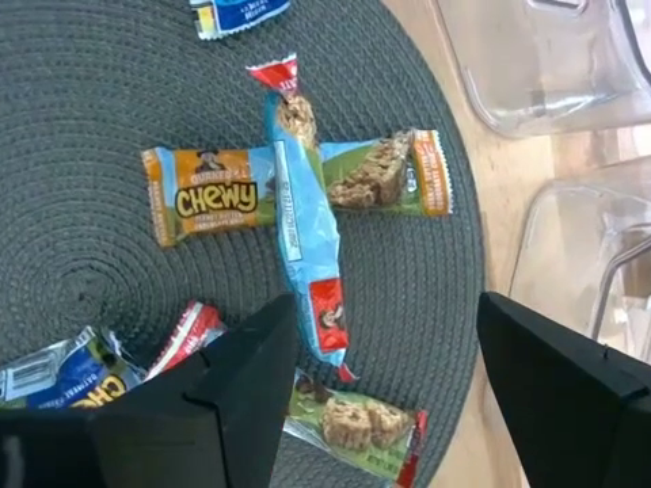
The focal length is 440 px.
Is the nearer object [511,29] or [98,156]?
[98,156]

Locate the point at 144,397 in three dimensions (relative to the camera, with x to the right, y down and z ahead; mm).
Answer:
(-24, 21, 60)

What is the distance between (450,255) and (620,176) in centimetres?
11.3

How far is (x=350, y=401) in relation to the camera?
7.74 inches

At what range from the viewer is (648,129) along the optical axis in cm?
23.7

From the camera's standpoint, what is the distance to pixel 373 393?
0.220m

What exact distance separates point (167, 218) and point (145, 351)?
0.060 metres

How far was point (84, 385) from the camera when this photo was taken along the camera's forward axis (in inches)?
6.99

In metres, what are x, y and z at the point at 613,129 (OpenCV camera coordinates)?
(0.161, -0.064, 0.233)

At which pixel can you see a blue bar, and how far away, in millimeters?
(307, 231), 166 millimeters

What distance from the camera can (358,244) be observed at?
0.213 meters

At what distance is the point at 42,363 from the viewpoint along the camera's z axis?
18.6 centimetres

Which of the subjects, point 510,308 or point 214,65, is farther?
point 214,65

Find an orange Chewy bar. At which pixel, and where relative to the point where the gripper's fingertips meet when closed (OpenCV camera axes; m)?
[217,197], offset (-0.063, -0.038, 0.078)

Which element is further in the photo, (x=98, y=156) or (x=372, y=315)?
(x=372, y=315)

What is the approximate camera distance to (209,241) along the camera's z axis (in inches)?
7.91

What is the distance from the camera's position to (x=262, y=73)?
0.502ft

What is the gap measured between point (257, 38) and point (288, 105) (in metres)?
0.069

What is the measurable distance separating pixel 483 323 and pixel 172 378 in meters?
0.071
